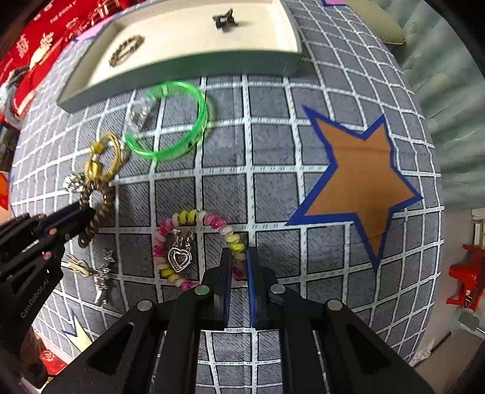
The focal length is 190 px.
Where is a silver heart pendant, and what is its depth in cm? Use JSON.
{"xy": [179, 257], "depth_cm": 13.6}
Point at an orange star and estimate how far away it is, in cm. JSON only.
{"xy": [362, 188], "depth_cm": 13.6}
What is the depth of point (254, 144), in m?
0.14
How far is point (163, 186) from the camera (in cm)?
14.1
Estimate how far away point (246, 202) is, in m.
0.14
